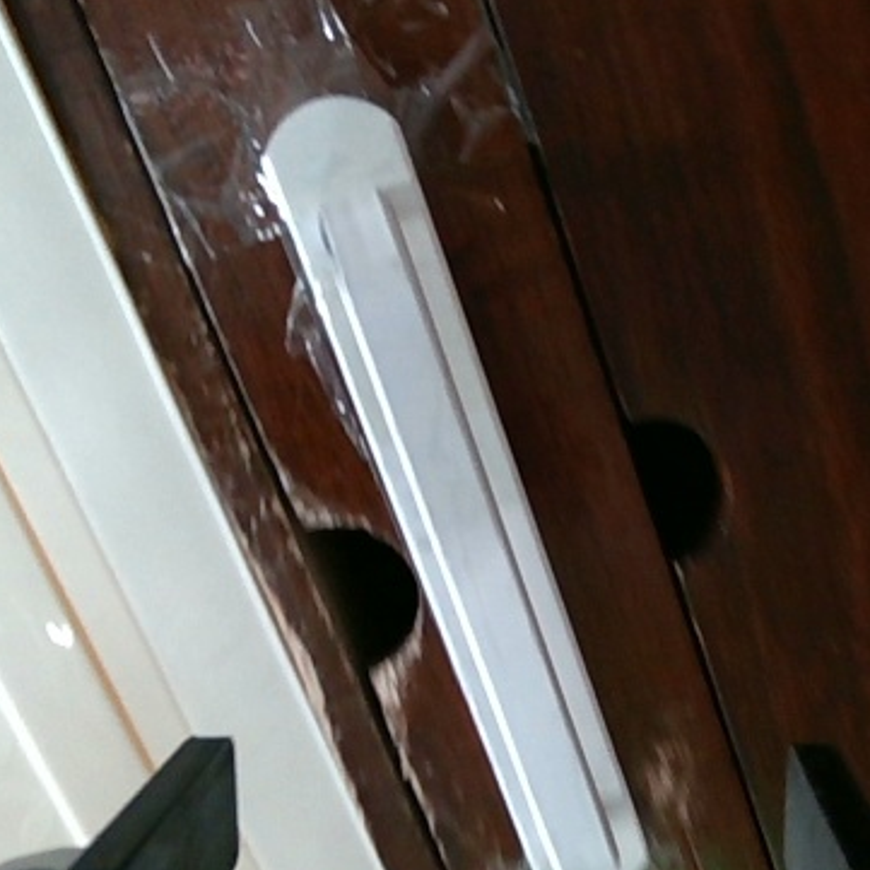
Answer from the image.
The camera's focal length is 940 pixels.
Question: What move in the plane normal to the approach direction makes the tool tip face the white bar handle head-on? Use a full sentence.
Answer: In the wrist camera view, aligning the jaws with the white bar handle takes a move of 1.5 cm to the left and 1.2 cm up.

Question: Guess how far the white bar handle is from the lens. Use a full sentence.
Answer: From the viewpoint of this photo, the white bar handle is 21.8 cm away.

